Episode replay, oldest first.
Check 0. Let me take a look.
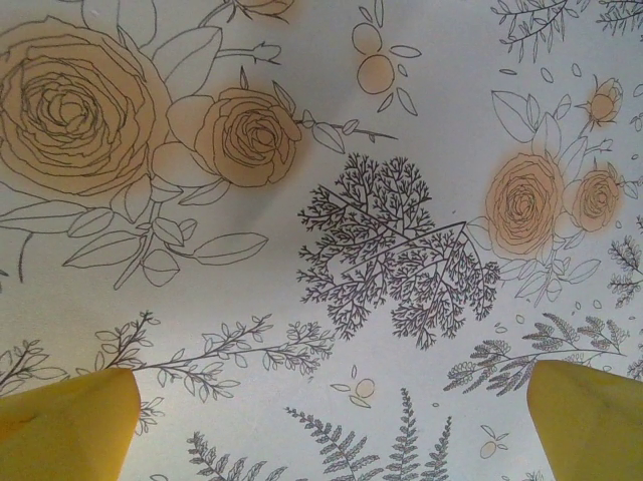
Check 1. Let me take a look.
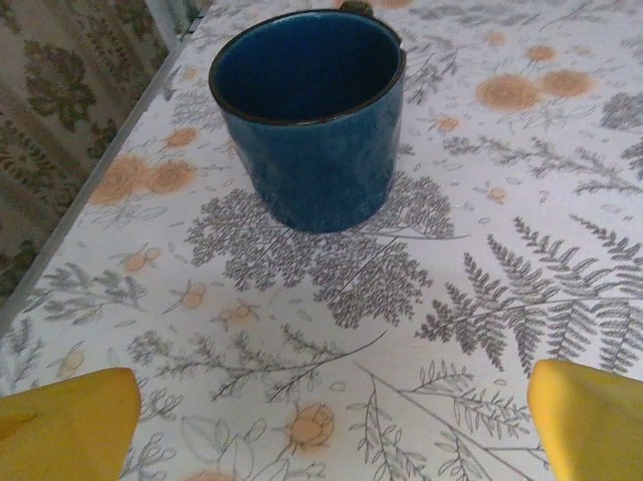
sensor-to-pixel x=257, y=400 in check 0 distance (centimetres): 12.0
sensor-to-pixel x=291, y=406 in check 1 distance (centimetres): 17.8
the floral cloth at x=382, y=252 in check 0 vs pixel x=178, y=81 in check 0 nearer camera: pixel x=178, y=81 in check 0
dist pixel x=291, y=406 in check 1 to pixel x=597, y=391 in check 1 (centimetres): 13.3
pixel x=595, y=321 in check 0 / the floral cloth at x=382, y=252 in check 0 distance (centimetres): 12.1
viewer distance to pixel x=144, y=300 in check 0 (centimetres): 10.3
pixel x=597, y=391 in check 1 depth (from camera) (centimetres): 7.3
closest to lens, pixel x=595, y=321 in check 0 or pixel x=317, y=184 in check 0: pixel x=317, y=184 in check 0
